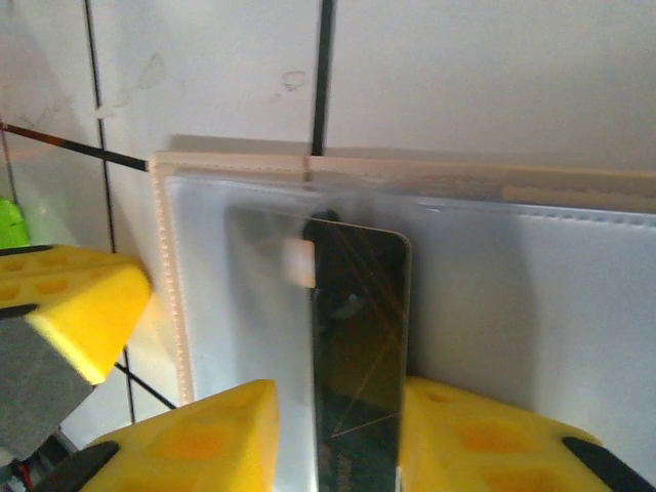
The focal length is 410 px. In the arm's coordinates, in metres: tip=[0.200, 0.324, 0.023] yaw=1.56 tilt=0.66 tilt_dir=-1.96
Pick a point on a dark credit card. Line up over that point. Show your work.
Dark credit card: pixel (359, 327)
Where the gripper would land: (338, 397)
Gap right in the image ~ 0.005 m
Gap up in the image ~ 0.019 m
Image right, in the arm's axes = (cos(yaw), sin(yaw)) = (cos(1.56), sin(1.56)) = (0.011, 1.000)
Image up, in the arm's axes = (-sin(yaw), cos(yaw)) = (-1.000, 0.011)
Move = gap right * image right + gap up * image up = 0.005 * (0.011, 1.000) + 0.019 * (-1.000, 0.011) = (-0.019, 0.005) m
New position = tip + move = (0.200, 0.324) + (-0.019, 0.005) = (0.181, 0.329) m
Distance to move = sqrt((-0.019)**2 + 0.005**2) = 0.01965 m
Lined up to begin with (within 0.02 m)? 0.01965 < 0.02, so yes
